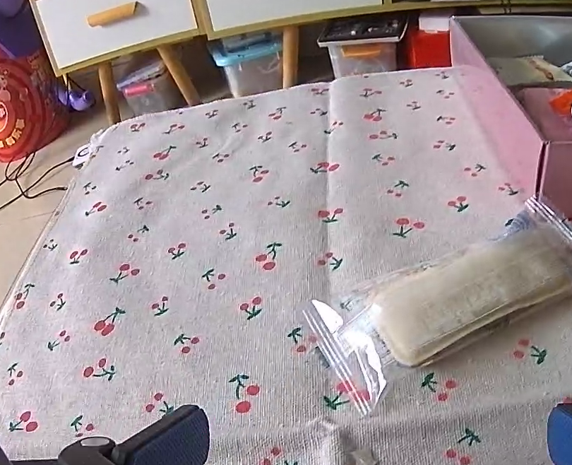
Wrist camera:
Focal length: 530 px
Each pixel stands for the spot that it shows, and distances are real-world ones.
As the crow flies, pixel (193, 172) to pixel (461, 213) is 174 mm.
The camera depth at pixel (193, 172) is 339 mm.
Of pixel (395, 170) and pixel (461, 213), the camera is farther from pixel (395, 170).
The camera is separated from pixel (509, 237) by 200 mm.
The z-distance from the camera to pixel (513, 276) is 190 mm.
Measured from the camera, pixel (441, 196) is 265 mm away.
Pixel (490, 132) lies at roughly 294 mm from the camera.
